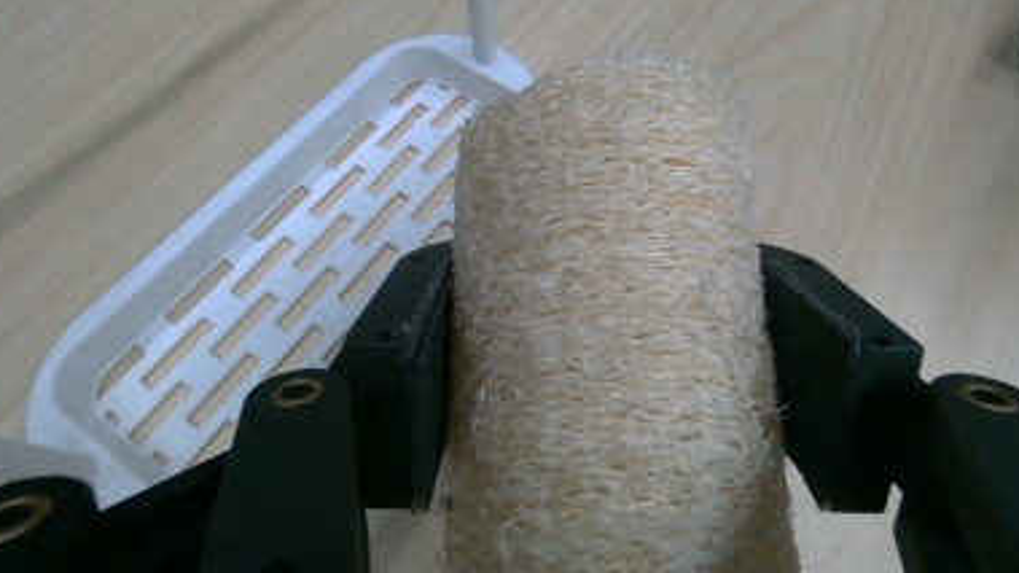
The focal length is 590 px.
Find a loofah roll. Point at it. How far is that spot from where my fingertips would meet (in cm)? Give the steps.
Where the fingertips would meet: at (601, 289), depth ≈ 11.4 cm
Loofah roll: at (617, 458), depth ≈ 5.6 cm
Ahead = object depth − fingertip depth = 5.6 − 11.4 = -5.8 cm
Right of the fingertips ≈ -0.3 cm
Down from the fingertips ≈ 1.2 cm
Straight-line distance = √(ahead² + right² + down²) = √((-5.8)² + (-0.3)² + 1.2²) = 5.9 cm
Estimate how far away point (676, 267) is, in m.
0.063
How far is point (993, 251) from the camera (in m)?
0.186
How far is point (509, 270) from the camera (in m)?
0.066
